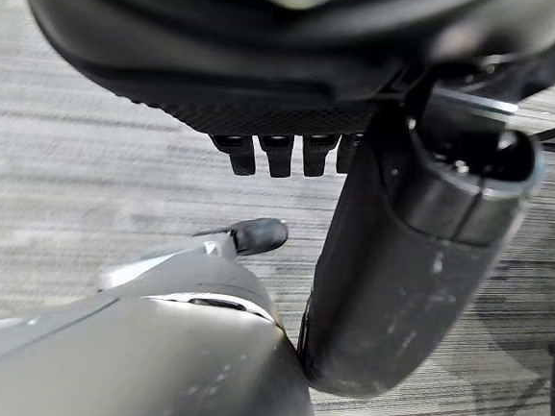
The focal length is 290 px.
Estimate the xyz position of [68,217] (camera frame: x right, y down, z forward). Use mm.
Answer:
(-375, 19, 563)

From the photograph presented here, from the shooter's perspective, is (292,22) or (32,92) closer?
(292,22)

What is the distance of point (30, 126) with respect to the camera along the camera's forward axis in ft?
1.854

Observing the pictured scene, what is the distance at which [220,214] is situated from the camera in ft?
1.901

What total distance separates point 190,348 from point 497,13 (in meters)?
0.081

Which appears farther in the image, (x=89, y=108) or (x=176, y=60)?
(x=89, y=108)

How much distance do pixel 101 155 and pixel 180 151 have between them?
0.138m

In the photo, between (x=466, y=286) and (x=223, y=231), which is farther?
(x=223, y=231)

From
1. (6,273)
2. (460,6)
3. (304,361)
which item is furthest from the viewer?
(6,273)

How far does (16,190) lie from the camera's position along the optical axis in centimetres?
55.9

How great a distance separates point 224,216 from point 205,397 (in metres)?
0.532

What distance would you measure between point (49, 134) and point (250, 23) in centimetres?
66.7

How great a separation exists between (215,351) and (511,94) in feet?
0.252

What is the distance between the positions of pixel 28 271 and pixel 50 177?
6.85 inches

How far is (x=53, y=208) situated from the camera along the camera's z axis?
0.562 m

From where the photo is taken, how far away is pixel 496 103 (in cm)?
4.5

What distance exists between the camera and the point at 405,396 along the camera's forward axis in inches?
23.62

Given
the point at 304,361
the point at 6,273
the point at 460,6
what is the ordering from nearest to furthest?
the point at 460,6
the point at 304,361
the point at 6,273

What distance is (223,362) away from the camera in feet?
0.219

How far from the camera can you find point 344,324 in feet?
0.222

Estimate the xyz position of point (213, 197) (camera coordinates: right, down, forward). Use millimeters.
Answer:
(-123, -19, 580)

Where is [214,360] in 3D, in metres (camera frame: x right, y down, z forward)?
(-0.014, 0.034, 0.065)

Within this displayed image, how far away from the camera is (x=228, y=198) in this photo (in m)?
0.582
